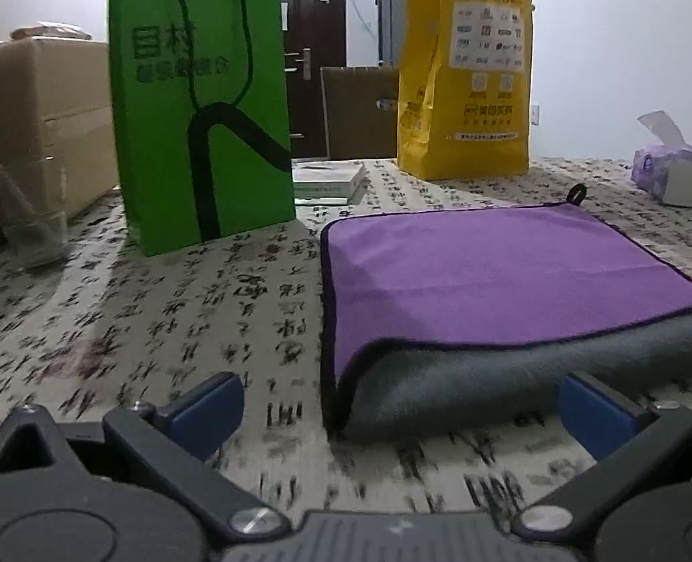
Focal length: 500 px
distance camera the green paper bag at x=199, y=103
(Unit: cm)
About 44.0 centimetres.

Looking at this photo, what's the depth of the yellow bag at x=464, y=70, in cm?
About 61.2 centimetres.

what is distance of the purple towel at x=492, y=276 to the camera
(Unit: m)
About 0.368 metres.

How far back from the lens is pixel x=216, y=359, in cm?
About 29.0 centimetres.

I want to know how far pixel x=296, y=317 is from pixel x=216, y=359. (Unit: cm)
About 6.7 centimetres.

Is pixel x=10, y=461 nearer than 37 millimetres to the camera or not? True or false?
False.

